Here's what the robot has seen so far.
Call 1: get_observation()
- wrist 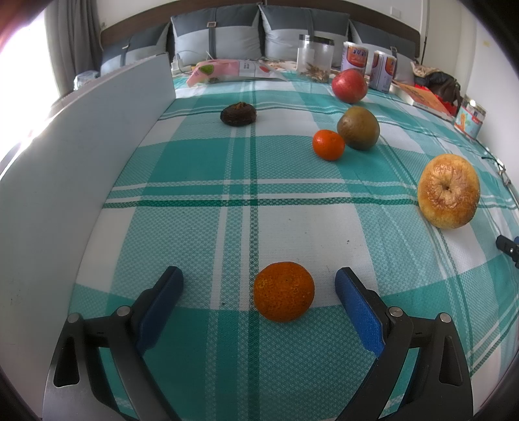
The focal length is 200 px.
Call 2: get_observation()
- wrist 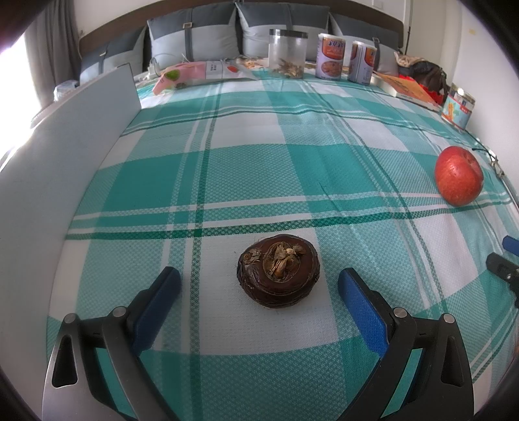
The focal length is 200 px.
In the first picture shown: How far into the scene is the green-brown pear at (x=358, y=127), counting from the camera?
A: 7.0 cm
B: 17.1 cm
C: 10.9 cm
B
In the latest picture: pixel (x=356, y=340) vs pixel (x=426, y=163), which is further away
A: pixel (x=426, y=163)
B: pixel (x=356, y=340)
A
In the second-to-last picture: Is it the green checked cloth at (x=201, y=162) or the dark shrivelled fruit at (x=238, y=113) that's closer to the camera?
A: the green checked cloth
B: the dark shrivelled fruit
A
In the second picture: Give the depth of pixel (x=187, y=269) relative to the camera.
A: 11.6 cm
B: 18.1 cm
A
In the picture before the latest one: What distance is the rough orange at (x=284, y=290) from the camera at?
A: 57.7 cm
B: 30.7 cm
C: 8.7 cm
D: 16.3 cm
C
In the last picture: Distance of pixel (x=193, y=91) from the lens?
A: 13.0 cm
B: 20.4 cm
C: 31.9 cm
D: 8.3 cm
C
